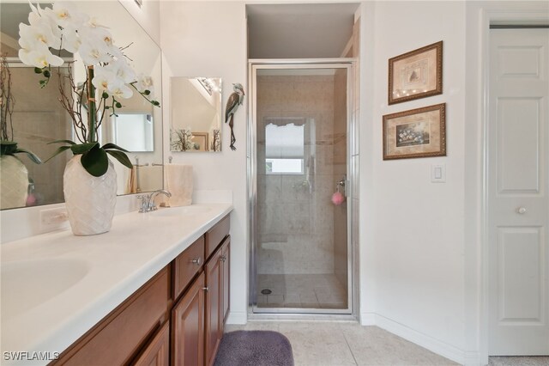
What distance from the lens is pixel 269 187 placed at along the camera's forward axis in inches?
90.5

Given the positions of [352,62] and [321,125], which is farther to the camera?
[321,125]

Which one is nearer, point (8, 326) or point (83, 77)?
point (8, 326)

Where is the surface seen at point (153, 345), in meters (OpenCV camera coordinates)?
(-0.35, 0.47, 0.65)

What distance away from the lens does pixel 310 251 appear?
2426 mm

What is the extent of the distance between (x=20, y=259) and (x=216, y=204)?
120 cm

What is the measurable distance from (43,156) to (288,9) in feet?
6.45

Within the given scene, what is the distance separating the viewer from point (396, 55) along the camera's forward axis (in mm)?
1701

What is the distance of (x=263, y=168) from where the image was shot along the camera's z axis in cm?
222

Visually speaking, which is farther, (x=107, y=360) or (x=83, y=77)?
(x=83, y=77)

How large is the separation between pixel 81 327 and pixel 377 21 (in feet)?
7.79

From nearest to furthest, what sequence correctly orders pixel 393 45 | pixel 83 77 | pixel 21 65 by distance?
pixel 21 65 < pixel 83 77 < pixel 393 45

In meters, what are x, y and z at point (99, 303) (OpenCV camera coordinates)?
(-0.32, 0.22, 0.41)

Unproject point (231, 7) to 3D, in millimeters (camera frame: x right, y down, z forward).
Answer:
(-350, -1415, 1818)

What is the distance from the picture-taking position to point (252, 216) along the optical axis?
198 cm

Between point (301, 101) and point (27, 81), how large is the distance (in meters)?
1.96

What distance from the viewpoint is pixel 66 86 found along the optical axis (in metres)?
1.00

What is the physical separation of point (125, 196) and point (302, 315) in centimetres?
166

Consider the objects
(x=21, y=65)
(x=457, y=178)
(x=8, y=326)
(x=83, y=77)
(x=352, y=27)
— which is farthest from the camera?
(x=352, y=27)

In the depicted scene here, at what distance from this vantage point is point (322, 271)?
2.37m

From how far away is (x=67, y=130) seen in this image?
1.00m

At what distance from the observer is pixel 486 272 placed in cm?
141

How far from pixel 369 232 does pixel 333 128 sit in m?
1.04
